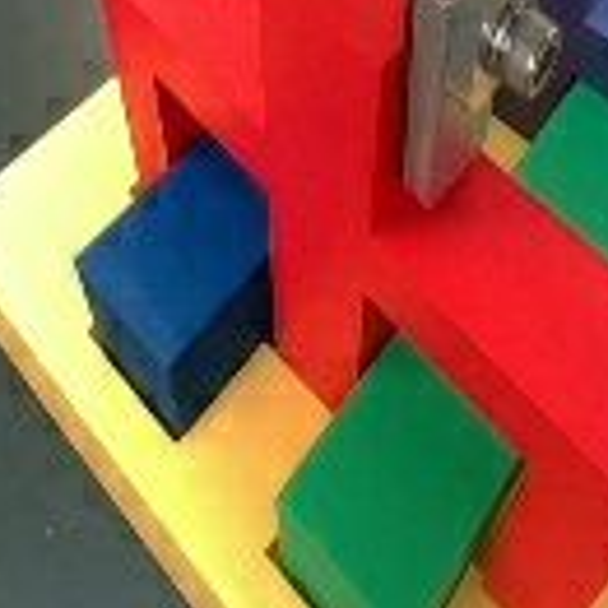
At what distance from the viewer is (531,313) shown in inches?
5.41

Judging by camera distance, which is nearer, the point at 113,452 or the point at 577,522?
the point at 577,522

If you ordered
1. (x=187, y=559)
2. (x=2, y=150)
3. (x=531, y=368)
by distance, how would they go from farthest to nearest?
(x=2, y=150), (x=187, y=559), (x=531, y=368)

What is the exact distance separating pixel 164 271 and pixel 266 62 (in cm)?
6.0

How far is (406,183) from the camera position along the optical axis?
140 mm

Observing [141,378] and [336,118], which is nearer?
[336,118]

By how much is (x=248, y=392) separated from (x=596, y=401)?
0.332ft

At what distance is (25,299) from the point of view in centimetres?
21.8

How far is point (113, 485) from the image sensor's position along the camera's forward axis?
22.3cm

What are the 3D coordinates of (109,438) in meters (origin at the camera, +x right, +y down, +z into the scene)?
(-0.052, 0.027, 0.199)

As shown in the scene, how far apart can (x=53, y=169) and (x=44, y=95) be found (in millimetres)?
105

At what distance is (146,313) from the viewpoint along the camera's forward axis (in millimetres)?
182

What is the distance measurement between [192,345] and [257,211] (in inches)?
1.32

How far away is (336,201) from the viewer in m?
0.148

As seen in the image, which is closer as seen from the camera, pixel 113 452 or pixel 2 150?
pixel 113 452

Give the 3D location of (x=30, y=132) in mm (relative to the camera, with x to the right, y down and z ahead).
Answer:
(-121, -57, 320)

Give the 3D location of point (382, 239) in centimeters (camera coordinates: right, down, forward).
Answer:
(1.6, -1.0, 14.5)

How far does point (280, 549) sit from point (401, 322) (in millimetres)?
58

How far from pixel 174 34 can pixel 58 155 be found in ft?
0.283

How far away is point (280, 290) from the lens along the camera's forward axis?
18.8 cm

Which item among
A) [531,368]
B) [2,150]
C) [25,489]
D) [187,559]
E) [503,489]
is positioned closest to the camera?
[531,368]

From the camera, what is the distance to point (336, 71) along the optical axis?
0.419 feet

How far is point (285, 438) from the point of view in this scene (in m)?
0.198
